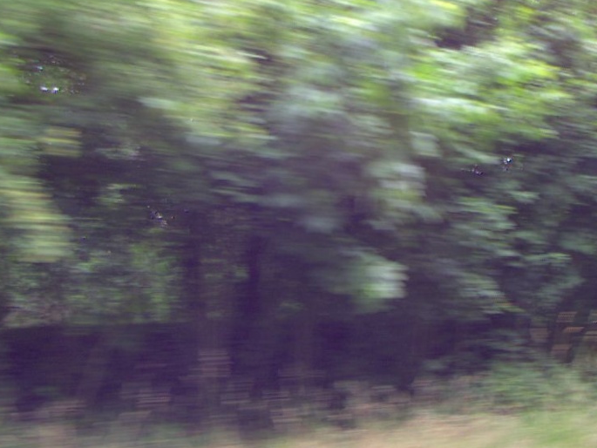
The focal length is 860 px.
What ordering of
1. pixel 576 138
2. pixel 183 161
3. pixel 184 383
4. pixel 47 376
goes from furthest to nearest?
pixel 576 138 → pixel 184 383 → pixel 47 376 → pixel 183 161

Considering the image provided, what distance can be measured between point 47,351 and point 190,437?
7.17 feet

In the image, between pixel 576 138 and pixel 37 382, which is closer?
pixel 37 382

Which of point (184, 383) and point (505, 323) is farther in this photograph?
point (505, 323)

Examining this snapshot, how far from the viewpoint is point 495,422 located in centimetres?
816

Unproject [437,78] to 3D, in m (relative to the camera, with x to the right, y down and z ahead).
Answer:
(1.04, -1.05, 6.70)

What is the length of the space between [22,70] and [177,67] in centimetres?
155

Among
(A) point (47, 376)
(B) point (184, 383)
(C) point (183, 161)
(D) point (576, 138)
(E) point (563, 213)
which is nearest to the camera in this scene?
(C) point (183, 161)

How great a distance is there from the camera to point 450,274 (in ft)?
26.0

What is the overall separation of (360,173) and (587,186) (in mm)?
4171

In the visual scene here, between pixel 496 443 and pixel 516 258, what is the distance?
11.2 feet

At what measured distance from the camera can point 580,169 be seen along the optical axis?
917 centimetres

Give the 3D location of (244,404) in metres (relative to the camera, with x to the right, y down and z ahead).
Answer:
(-0.54, 1.72, 8.34)

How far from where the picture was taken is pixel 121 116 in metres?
6.15

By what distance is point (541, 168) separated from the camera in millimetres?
8832

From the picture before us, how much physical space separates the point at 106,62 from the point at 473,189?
174 inches

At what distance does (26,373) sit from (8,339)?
0.80m

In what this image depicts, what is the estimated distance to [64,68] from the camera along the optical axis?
22.3 feet

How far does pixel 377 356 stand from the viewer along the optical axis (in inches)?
409

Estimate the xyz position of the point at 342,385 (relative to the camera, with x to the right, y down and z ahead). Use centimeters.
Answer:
(41, 153, 834)

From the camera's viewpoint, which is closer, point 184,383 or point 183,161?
point 183,161

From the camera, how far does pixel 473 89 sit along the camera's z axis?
6.59 meters

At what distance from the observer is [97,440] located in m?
6.74
